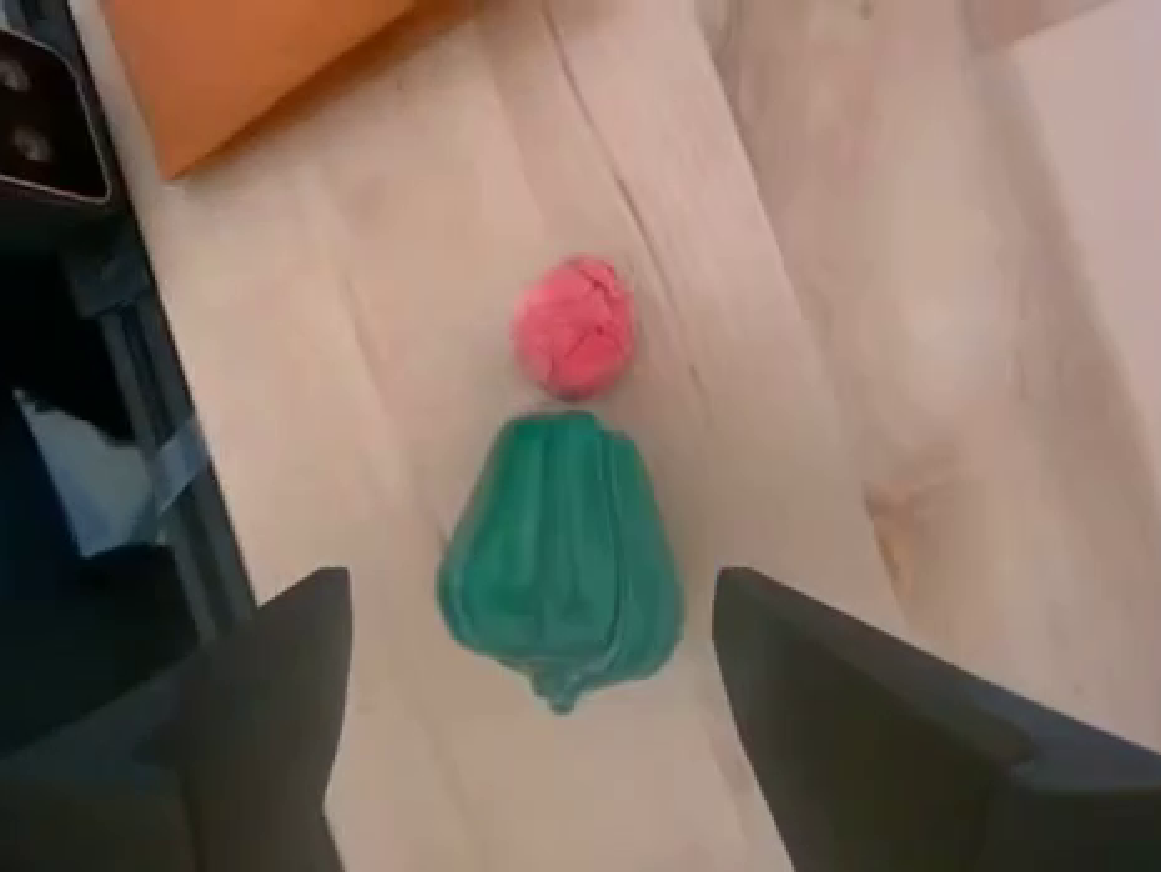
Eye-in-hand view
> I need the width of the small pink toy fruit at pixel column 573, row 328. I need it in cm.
Approximately 2.6 cm.
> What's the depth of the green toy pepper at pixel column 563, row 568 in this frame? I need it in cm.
Around 15.1 cm.
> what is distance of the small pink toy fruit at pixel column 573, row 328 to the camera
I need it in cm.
It's roughly 17.2 cm from the lens.
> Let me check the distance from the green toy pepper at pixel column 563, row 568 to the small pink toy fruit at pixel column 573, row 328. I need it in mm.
Straight line: 52 mm.
